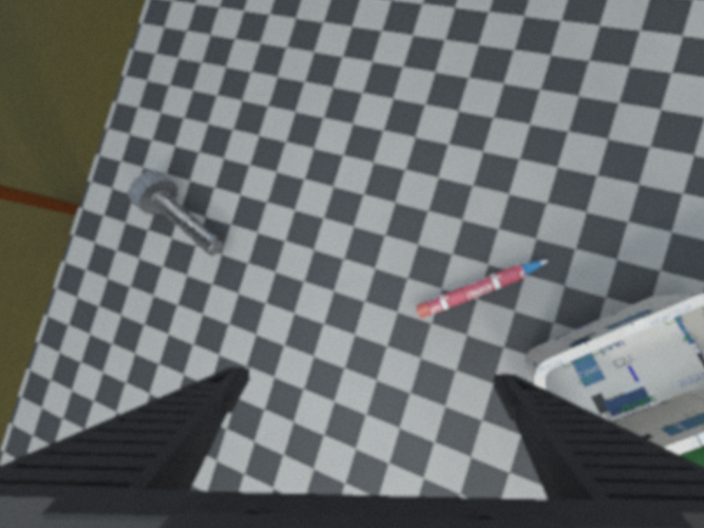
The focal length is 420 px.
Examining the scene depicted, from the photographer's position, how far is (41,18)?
6.287 feet

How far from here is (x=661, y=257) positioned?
359 millimetres

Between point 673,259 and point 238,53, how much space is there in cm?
50.7

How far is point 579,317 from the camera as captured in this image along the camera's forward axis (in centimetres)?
37.4

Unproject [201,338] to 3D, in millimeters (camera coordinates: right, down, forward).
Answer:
(-168, 83, 489)

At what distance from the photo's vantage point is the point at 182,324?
499mm

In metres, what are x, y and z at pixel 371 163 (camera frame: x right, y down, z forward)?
(0.021, -0.106, 0.448)

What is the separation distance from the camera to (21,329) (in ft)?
5.834

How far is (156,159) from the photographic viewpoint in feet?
1.745

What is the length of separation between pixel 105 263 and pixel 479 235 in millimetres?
447

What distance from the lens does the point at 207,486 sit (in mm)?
470

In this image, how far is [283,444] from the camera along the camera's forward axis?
1.470 feet

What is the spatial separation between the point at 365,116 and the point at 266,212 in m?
0.152

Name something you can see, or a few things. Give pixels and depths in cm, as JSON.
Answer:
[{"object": "marker", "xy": [477, 289], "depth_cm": 39.0}, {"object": "bin", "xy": [668, 371], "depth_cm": 34.7}, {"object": "bolt", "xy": [158, 196], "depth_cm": 48.5}]
